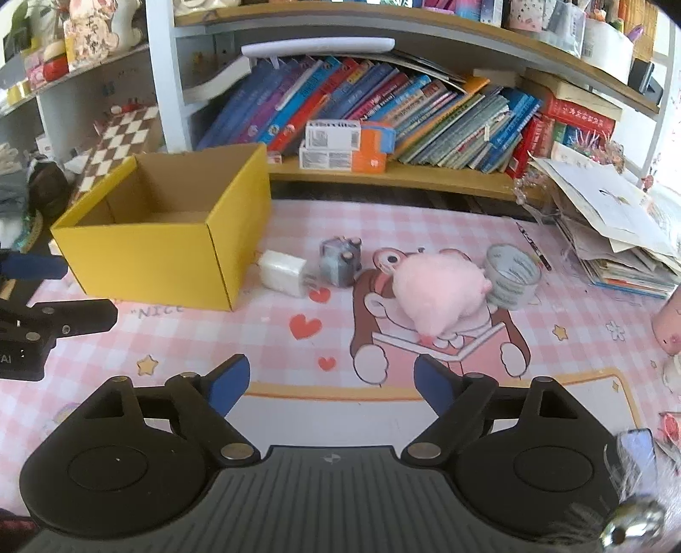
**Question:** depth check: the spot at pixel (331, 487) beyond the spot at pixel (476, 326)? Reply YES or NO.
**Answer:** NO

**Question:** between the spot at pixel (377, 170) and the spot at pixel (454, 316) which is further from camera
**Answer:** spot at pixel (377, 170)

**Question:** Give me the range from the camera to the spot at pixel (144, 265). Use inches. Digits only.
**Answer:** 12

